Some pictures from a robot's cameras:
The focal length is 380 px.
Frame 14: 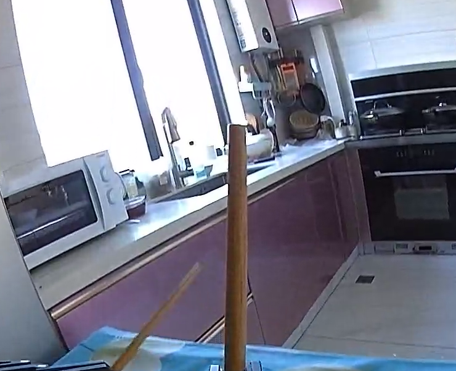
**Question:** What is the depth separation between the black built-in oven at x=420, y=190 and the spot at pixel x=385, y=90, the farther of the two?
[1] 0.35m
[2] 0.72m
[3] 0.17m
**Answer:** [1]

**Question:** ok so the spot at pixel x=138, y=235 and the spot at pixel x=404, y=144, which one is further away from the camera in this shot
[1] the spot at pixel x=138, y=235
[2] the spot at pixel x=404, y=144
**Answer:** [2]

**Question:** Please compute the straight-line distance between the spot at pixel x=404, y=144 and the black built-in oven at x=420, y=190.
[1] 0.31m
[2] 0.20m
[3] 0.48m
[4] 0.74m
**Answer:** [1]

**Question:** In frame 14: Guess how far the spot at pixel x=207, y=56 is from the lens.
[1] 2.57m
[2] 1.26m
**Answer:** [1]

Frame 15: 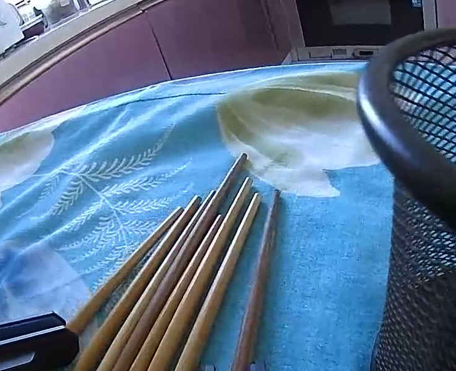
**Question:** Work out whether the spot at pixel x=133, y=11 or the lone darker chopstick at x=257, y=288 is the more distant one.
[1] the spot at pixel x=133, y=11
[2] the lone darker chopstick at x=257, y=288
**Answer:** [1]

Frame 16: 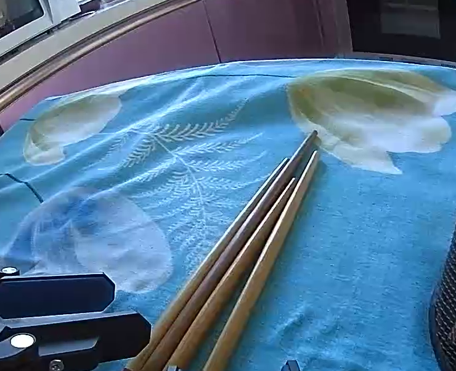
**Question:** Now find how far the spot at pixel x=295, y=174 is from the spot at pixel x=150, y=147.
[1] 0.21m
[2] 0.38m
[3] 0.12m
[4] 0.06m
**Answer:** [3]

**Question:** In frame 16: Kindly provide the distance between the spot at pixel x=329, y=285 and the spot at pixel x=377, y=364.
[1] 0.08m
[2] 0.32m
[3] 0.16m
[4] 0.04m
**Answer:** [4]

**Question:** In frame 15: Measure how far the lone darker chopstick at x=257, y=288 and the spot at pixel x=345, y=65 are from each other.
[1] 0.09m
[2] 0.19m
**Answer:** [2]

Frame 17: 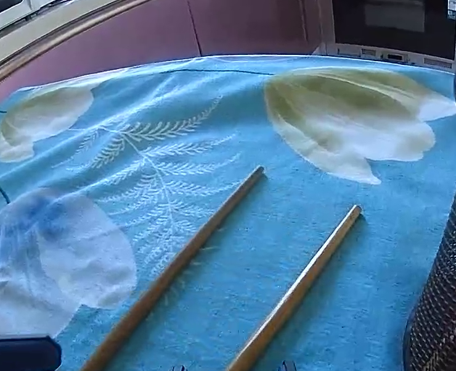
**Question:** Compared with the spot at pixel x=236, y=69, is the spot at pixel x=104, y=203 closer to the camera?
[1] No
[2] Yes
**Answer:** [2]

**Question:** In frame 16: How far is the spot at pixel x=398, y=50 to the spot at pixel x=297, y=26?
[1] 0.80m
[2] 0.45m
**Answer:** [1]

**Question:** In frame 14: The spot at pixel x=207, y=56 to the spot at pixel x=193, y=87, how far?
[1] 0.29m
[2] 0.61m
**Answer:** [1]

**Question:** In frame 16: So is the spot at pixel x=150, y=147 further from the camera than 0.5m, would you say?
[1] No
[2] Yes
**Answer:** [1]

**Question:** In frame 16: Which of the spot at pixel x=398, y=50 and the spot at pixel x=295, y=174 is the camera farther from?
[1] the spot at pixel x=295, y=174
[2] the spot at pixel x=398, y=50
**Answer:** [2]

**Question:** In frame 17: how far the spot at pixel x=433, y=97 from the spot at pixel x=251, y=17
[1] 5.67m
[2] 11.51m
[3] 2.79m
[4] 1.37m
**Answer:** [4]

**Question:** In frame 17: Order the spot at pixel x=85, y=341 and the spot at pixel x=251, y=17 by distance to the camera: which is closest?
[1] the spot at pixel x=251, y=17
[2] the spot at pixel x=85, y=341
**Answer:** [2]

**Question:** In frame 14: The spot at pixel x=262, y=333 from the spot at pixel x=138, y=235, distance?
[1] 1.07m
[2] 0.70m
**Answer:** [2]

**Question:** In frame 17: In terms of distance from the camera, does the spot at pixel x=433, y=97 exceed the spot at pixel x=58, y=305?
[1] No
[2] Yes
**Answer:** [2]

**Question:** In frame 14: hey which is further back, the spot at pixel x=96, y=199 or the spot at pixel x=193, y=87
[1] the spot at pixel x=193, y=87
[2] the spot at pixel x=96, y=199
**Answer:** [1]

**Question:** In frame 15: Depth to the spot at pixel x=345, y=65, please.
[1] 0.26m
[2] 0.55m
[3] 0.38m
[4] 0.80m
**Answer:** [1]

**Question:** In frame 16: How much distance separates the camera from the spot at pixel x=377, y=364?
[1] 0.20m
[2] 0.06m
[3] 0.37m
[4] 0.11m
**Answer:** [4]

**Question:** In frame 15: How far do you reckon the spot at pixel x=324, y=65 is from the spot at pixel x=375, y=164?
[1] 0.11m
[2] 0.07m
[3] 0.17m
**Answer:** [1]

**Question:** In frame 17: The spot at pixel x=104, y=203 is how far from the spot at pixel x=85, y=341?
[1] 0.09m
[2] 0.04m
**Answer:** [1]

